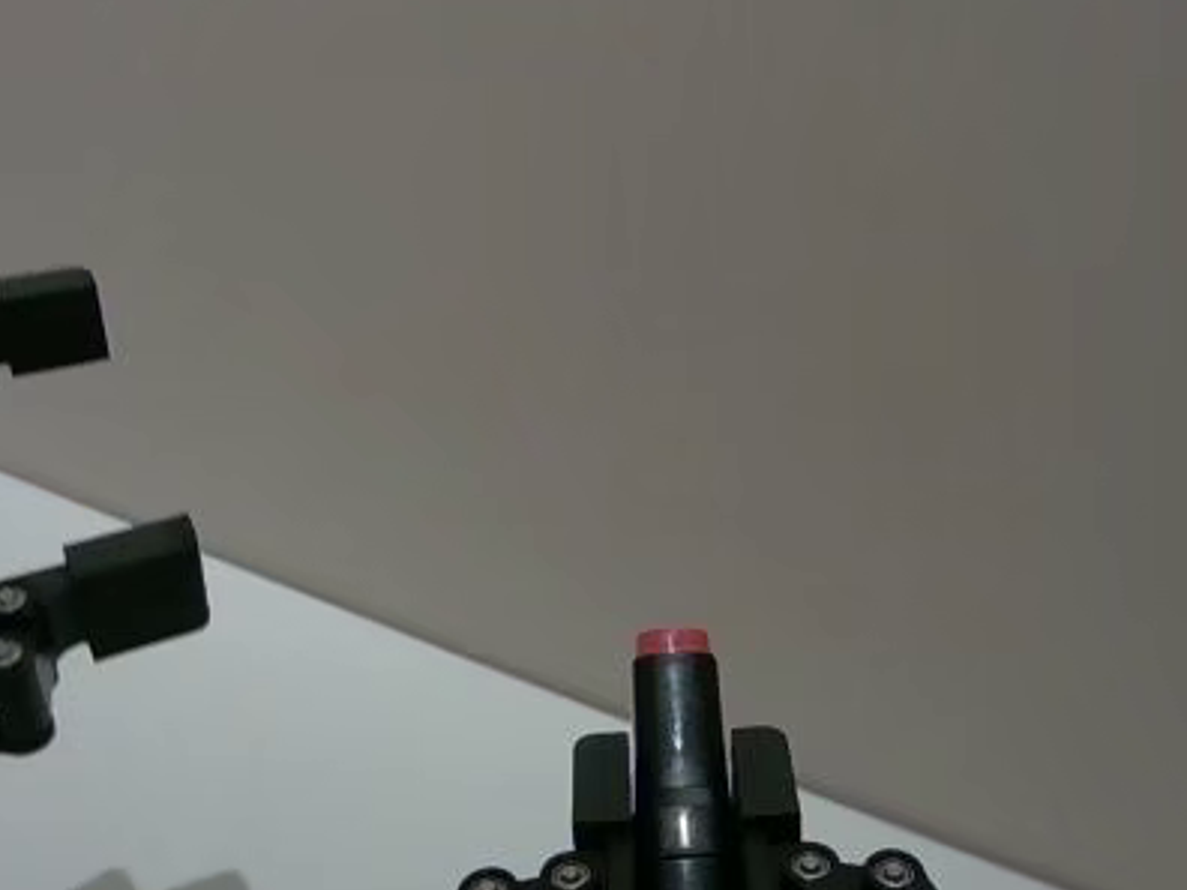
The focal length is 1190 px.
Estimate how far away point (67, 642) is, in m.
0.177
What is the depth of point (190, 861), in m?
0.334
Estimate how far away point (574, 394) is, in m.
0.392
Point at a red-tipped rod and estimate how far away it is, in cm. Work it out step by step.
Location: (681, 804)
Endpoints: (638, 819), (731, 815)
Span in the image = √((731 - 638)² + (819 - 815)²) = 93 px
Physical span ≈ 1.2 cm
Distance from the camera = focal length · physical span / span in the image = 1190 · 1.2 / 93 = 15.4 cm
